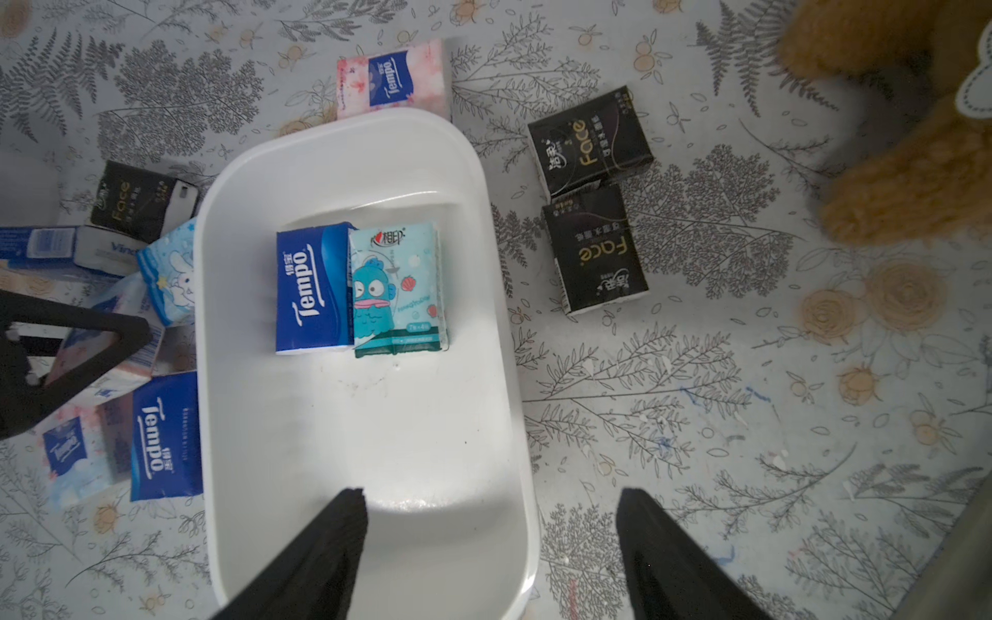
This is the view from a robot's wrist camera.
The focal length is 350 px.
Input: I'm aiming for the teal fish packet located at 398,304: left or right from here?
Output: Horizontally, the teal fish packet located at 398,304 is offset from the gripper to the left.
Input: Where's the dark blue tempo packet located at 167,474 relative to the claw, left or right?
Output: The lateral correction needed for the dark blue tempo packet located at 167,474 is to the left.
Input: What distance along the pointing axis separates the jaws from the dark blue tempo packet located at 167,474?
Output: In the pointing direction, the distance still to close between the jaws and the dark blue tempo packet located at 167,474 is 8.7 cm.
Input: Robot, how far up or down in your own frame do you need to shift to line up with the teal fish packet located at 398,304?
Output: According to the wrist camera, the teal fish packet located at 398,304 sits relative to the claw's center line at 0.1 cm up.
